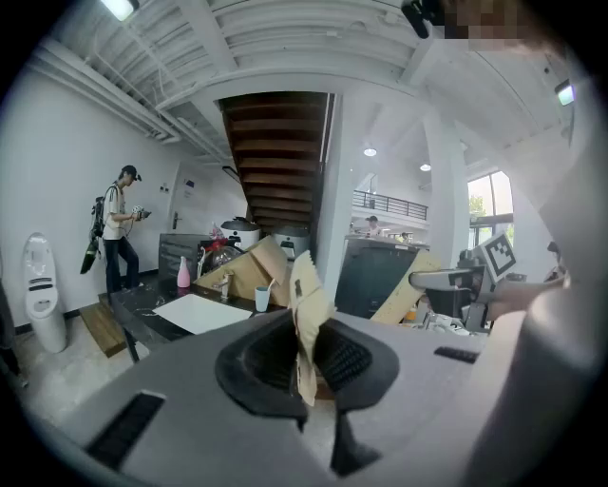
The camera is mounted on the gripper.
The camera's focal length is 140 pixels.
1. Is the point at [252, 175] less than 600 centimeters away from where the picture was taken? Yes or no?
yes
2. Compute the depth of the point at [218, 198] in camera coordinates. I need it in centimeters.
346.6 centimeters
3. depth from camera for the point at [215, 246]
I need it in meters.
1.080 meters
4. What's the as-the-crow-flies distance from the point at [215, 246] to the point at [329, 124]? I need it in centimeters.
203.7 centimeters
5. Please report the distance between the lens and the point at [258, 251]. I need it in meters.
0.823 meters
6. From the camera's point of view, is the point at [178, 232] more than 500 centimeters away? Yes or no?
no
